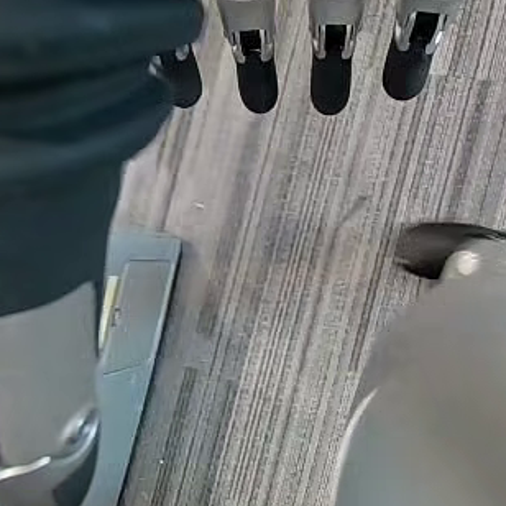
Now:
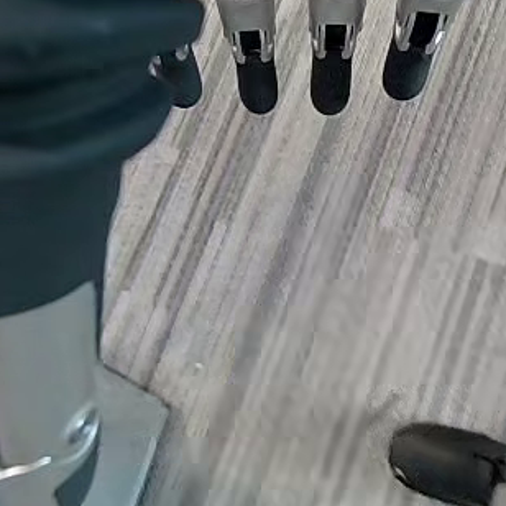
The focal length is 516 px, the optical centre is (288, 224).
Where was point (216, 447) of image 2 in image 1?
[224, 265]
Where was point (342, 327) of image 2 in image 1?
[313, 153]
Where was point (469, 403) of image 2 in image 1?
[420, 192]
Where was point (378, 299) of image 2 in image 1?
[341, 124]
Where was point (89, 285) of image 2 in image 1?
on the gripper
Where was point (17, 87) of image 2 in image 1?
on the gripper
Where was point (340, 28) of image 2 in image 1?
on the gripper
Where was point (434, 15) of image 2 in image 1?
on the gripper
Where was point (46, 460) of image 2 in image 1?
on the gripper
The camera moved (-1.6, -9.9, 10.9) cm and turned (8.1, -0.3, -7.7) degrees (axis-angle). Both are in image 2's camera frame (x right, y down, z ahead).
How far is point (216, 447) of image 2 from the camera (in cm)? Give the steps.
Match in image 1: (224, 265)
Lens distortion: small
Without the rotation = (224, 265) rotated by (-8.1, 0.3, 7.7) degrees = (215, 330)
Disparity in y = 330 − 447 = -117 px
Pixels from centre = 330 − 224 = 106 px
Depth = (focal length × move down − pixels from centre × move ahead) / disparity = (516 × (-9.9) − 106 × 10.9) / (-117) = (-5108.4 − 1155.4) / (-117) = -6263.8 / (-117) = 53.5 cm
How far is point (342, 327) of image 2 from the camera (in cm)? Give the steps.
Match in image 1: (313, 153)
Lens distortion: small
Without the rotation = (313, 153) rotated by (-8.1, 0.3, 7.7) degrees = (320, 230)
Disparity in y = 230 − 327 = -97 px
Pixels from centre = 230 − 224 = 6 px
Depth = (focal length × move down − pixels from centre × move ahead) / disparity = (516 × (-9.9) − 6 × 10.9) / (-97) = (-5108.4 − 65.4) / (-97) = -5173.8 / (-97) = 53.3 cm
